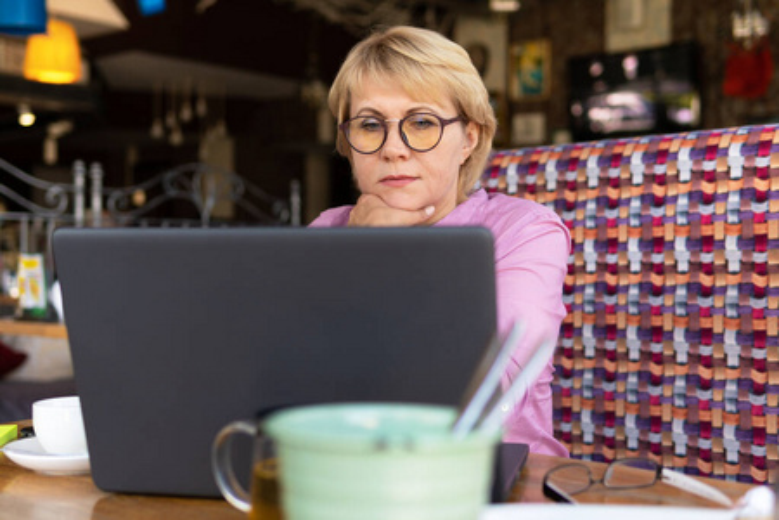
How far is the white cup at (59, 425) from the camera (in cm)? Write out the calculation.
Endpoints: (59, 397), (59, 455)
Real span ≈ 5.8 cm
Span in the image = 455 − 397 = 58 px
Focal length ≈ 830 px
Depth = focal length × real span / span in the image = 830 × 5.8 / 58 = 83.0 cm
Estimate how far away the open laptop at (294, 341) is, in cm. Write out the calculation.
Endpoints: (66, 332), (497, 330)
Real span ≈ 31.1 cm
Span in the image = √((497 − 66)² + (332 − 330)²) = 431 px
Depth = focal length × real span / span in the image = 830 × 31.1 / 431 = 59.9 cm
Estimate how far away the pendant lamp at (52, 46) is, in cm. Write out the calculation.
Endpoints: (52, 17), (52, 83)
Real span ≈ 29.0 cm
Span in the image = 83 − 17 = 66 px
Depth = focal length × real span / span in the image = 830 × 29.0 / 66 = 364.7 cm
